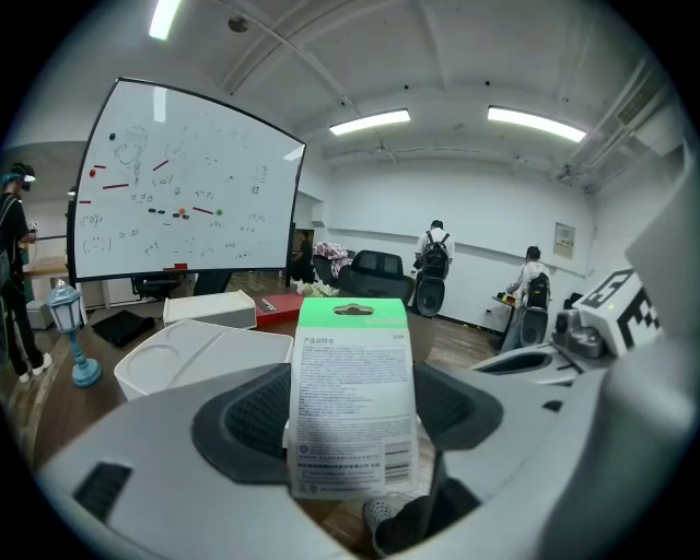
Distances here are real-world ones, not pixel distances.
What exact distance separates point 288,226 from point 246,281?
303.3 cm

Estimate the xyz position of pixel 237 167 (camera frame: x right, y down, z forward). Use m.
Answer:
(-0.599, -0.596, 0.671)

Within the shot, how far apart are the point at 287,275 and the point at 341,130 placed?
8.015 feet

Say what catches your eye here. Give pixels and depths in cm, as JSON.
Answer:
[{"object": "small package", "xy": [352, 394], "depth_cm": 7.6}]

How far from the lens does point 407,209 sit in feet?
9.522

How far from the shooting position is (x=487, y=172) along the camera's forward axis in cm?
208.3

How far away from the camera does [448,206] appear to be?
2.519 m

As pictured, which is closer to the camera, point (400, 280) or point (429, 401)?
point (429, 401)

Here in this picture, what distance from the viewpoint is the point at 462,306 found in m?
2.600

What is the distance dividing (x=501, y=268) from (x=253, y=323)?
3.334 m

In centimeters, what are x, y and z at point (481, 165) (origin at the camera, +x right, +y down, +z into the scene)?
(230.3, -203.0, 210.9)

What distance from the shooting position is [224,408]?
0.038 meters

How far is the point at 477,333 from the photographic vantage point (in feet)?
7.599

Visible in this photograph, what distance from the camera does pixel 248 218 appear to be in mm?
809

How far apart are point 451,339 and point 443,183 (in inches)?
104.37

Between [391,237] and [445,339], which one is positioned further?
[391,237]

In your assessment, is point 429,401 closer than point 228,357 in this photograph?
Yes

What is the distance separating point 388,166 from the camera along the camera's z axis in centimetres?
297.2
